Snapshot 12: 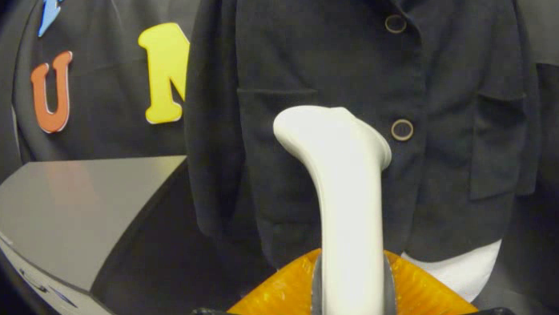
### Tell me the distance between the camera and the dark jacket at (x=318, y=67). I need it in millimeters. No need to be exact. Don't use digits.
Two hundred thirty-five millimetres

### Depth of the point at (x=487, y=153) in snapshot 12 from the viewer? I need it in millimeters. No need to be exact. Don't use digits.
Two hundred twenty millimetres

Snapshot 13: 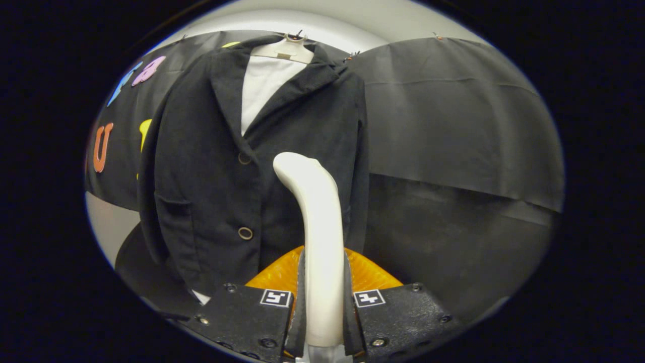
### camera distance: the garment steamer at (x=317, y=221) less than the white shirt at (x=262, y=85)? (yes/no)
Yes

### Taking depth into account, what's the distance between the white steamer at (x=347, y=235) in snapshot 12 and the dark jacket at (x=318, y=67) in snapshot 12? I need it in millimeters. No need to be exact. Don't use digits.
One hundred eighty-six millimetres

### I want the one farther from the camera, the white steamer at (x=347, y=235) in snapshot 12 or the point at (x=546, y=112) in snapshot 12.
The point at (x=546, y=112) in snapshot 12

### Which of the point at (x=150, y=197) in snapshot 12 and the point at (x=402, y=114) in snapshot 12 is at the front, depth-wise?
The point at (x=402, y=114) in snapshot 12

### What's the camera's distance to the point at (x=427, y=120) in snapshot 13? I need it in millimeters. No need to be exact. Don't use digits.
Three hundred sixty-seven millimetres

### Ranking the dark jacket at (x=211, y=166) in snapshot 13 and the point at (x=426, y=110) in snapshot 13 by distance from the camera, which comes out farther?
The point at (x=426, y=110) in snapshot 13

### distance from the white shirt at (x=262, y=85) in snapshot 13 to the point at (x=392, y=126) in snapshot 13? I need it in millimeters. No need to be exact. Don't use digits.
Four hundred six millimetres

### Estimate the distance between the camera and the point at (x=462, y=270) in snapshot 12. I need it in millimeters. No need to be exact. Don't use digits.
Two hundred forty-seven millimetres

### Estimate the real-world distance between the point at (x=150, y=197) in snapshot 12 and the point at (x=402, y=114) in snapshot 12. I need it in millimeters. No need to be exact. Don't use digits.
Three hundred three millimetres

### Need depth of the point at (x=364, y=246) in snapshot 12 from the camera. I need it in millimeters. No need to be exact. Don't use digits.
One hundred eleven millimetres

